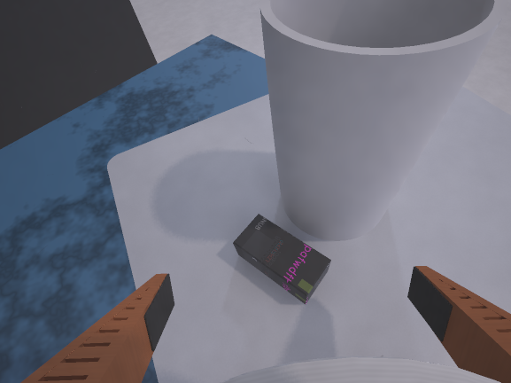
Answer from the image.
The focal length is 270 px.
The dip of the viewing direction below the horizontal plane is 54 degrees.
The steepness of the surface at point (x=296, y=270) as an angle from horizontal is 0 degrees.
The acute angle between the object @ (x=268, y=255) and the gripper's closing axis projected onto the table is 39 degrees.
